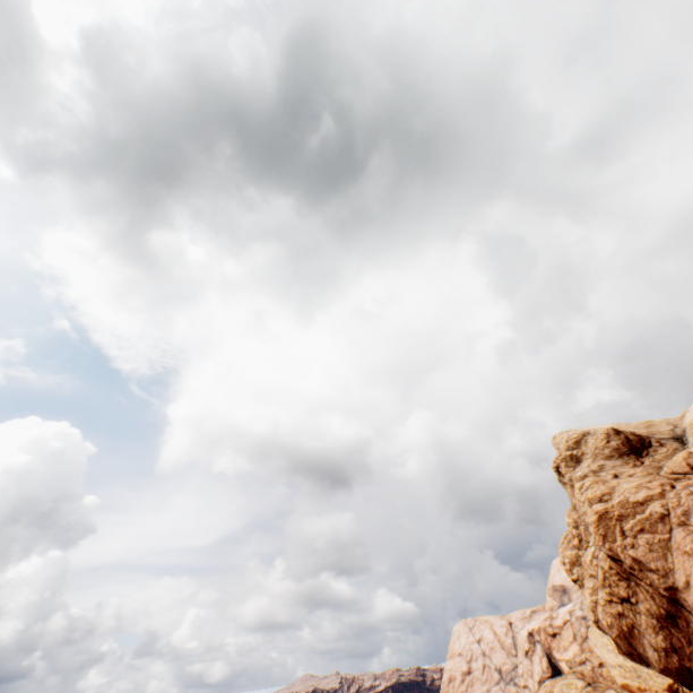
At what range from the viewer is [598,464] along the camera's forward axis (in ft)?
124

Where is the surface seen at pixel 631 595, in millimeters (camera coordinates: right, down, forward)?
(20994, 18293, 26222)

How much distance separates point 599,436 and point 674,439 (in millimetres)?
6167

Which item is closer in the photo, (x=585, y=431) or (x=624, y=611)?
(x=624, y=611)

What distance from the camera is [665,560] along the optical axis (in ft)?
80.1

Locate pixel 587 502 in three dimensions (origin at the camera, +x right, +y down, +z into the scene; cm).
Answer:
(2268, 1470, 3352)

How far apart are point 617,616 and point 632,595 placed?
2.39 meters

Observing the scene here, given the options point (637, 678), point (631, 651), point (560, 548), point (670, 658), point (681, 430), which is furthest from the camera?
point (637, 678)

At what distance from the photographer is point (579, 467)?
129ft

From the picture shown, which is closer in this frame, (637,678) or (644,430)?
(644,430)

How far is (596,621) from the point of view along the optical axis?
1140 inches

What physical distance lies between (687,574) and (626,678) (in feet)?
214

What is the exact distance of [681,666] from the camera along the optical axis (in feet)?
77.7

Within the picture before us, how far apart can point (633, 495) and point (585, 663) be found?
255ft

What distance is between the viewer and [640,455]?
120 feet

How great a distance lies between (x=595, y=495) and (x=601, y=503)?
171 inches

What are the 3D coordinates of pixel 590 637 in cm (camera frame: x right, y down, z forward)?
(4919, 5825, 7153)

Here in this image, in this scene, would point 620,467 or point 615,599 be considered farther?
point 620,467

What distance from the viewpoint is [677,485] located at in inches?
1049

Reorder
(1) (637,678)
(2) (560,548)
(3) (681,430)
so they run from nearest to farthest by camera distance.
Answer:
(2) (560,548) < (3) (681,430) < (1) (637,678)

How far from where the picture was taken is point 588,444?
40283mm

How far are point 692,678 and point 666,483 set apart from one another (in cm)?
1249

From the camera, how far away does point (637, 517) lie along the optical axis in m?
26.8
